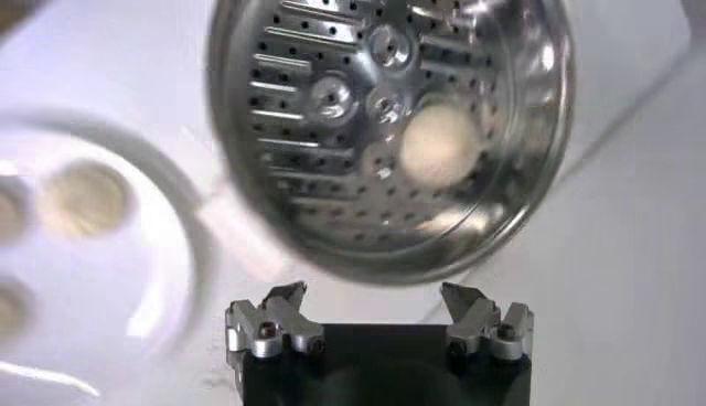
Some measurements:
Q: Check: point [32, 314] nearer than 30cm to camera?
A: no
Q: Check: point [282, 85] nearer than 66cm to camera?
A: yes
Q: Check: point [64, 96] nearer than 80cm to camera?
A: yes
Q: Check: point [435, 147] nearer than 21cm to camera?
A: no
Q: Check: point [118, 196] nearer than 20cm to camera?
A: no
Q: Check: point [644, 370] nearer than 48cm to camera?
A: no
